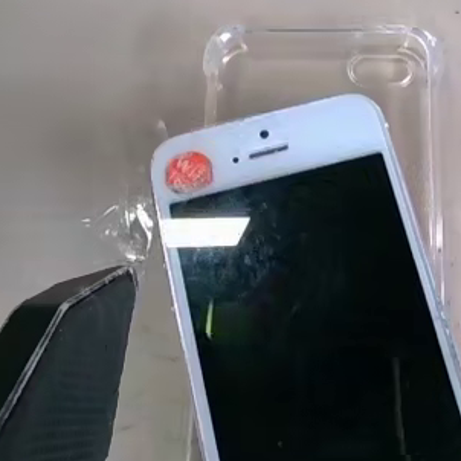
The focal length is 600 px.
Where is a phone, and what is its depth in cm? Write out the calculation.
Location: (335, 357)
Endpoints: (195, 406), (446, 344)
Span in the image = √((446 − 195)² + (406 − 344)²) = 259 px
Physical span ≈ 5.5 cm
Distance from the camera = focal length × physical span / span in the image = 600 × 5.5 / 259 = 12.7 cm
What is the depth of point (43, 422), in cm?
6.6
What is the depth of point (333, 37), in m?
0.17
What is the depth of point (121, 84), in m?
0.16
